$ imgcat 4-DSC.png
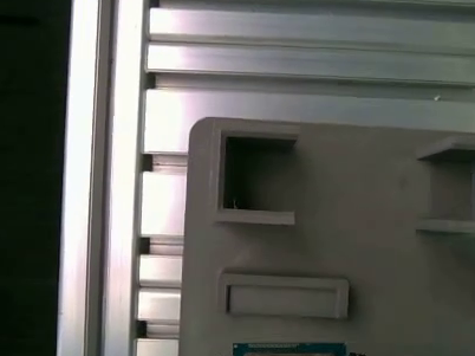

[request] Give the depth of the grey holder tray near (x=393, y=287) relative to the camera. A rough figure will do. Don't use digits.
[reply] Two hundred fifteen millimetres
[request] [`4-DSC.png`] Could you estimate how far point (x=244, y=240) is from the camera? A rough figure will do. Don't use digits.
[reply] Two hundred eighteen millimetres
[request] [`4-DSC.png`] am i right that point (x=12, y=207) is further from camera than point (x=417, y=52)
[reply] Yep
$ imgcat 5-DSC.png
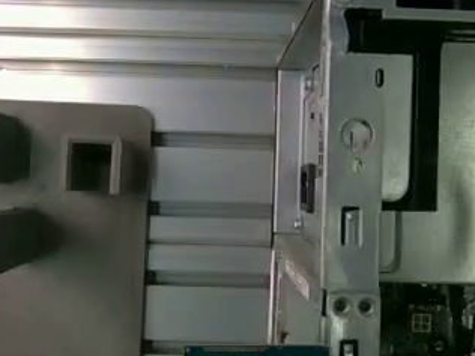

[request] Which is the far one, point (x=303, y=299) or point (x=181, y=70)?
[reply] Point (x=181, y=70)
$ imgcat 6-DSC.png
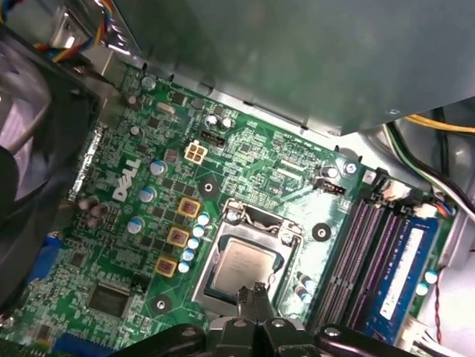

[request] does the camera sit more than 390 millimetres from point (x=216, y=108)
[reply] Nope
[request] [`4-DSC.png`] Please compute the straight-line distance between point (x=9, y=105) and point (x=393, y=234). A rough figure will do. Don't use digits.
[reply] One thousand ninety-three millimetres
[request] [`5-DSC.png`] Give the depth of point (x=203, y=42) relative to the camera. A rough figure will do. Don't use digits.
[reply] Three hundred forty-two millimetres
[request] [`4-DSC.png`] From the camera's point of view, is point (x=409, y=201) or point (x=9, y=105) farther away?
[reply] Point (x=9, y=105)
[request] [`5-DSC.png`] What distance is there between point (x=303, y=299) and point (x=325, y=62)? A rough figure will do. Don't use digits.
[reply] Eighty-four millimetres
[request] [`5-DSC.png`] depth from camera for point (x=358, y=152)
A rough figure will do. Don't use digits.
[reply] One hundred seventy-two millimetres
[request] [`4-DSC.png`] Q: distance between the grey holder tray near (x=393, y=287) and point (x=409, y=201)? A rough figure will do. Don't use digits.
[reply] Forty-one millimetres
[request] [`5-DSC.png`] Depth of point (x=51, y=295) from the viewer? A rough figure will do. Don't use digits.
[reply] Three hundred thirty-four millimetres
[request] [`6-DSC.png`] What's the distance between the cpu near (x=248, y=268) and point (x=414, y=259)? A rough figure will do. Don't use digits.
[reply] Ninety-four millimetres
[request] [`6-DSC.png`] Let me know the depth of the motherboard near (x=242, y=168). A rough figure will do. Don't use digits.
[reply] One hundred eighty-eight millimetres
